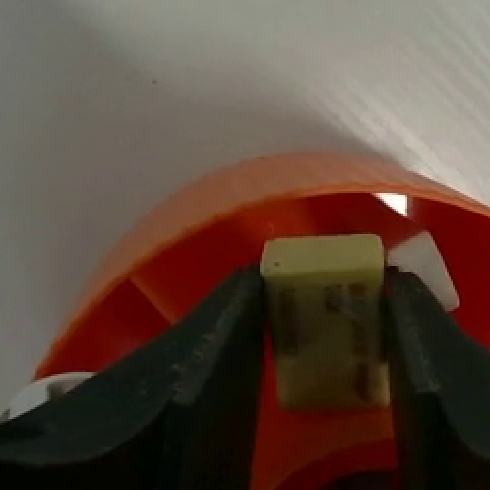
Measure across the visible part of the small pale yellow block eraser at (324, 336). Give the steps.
Real size ~ 3.3 cm
Endpoints: (322, 236), (326, 409)
Size in pixels = sqrt((326 - 322)**2 + (409 - 236)**2) = 173 px
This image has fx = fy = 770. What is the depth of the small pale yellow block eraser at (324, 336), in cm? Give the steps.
Depth = focal length * real size / size in pixels = 770 * 3.3 / 173 = 14.7 cm
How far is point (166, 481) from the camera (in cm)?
7.0
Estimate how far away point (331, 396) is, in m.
0.145
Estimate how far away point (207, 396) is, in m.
0.089
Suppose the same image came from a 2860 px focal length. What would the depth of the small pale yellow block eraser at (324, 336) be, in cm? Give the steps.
Depth = focal length * real size / size in pixels = 2860 * 3.3 / 173 = 54.6 cm
